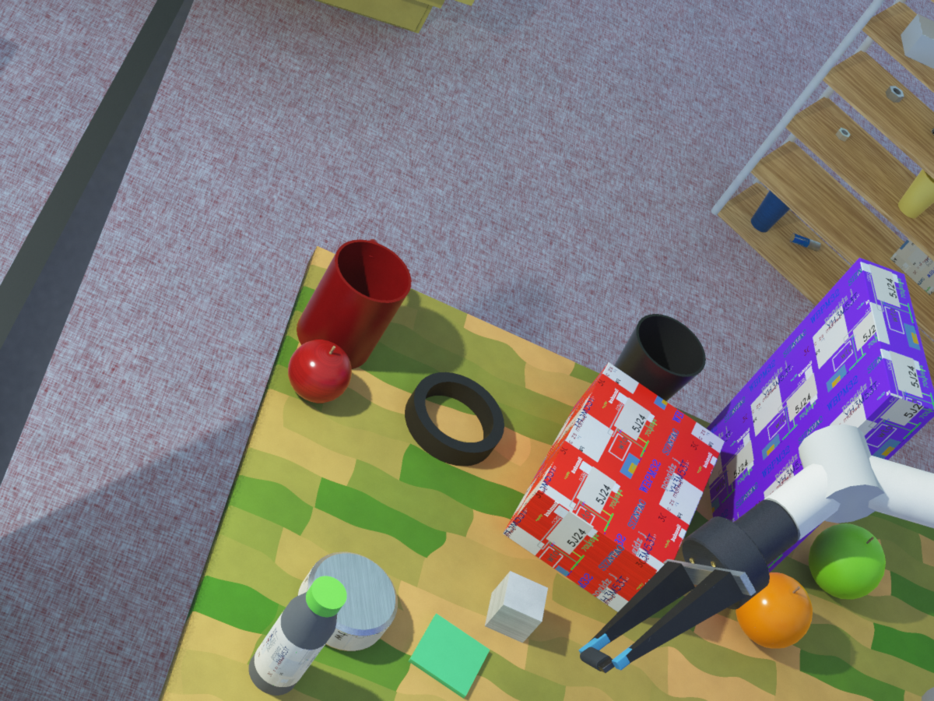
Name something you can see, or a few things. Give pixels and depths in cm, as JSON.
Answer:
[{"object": "cube", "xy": [516, 607], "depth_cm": 145.1}]

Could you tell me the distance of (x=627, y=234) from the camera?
337.8cm

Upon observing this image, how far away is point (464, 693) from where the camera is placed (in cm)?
140.9

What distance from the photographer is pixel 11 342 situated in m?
1.123

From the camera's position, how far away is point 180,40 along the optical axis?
10.323 ft

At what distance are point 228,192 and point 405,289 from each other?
1432 mm

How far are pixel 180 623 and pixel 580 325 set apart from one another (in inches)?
44.35

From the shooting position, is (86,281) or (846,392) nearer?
(846,392)

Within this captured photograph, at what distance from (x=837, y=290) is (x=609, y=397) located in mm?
254

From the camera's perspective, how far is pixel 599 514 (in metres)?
1.516

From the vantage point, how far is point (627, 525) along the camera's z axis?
1.523m

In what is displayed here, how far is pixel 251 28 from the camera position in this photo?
10.719ft

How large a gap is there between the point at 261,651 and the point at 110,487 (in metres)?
1.156

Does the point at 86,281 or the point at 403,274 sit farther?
the point at 86,281

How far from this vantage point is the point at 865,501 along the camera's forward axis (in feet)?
4.312

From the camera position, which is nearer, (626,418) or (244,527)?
(244,527)

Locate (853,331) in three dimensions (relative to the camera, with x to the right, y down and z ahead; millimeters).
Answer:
(378, -19, 1546)

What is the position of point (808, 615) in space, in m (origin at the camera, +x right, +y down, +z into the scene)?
(0.340, 0.264, 1.576)
